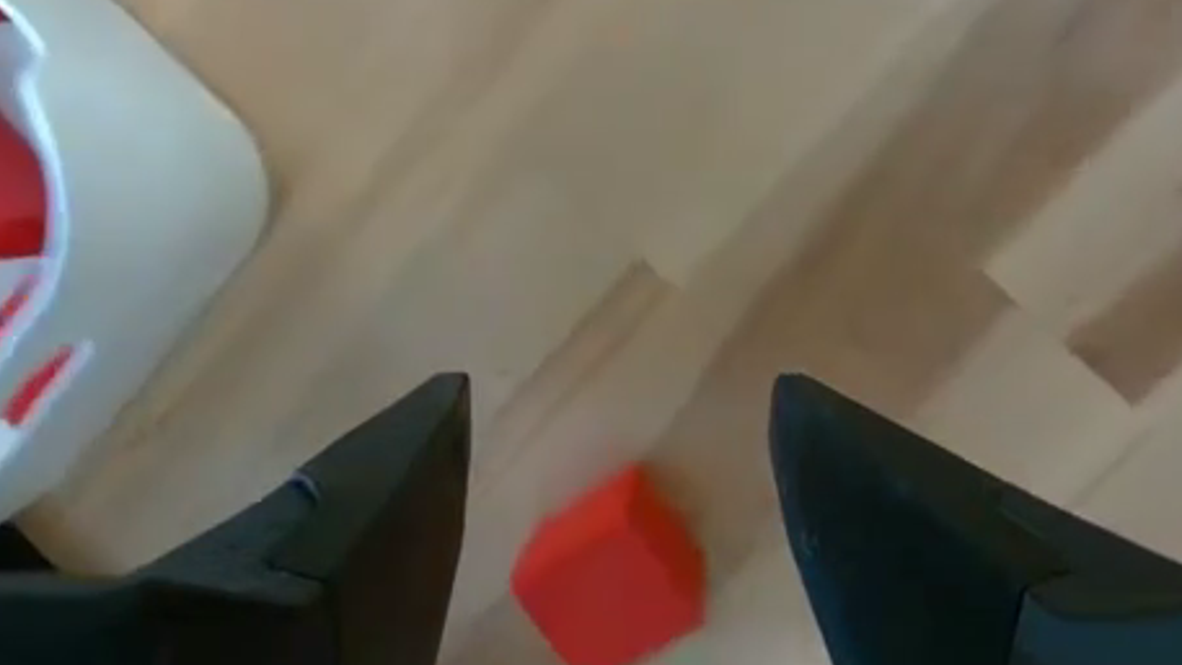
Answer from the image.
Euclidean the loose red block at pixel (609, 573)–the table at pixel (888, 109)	11.5 cm
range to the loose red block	17.5 cm
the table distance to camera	18.1 cm
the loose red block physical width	4.3 cm
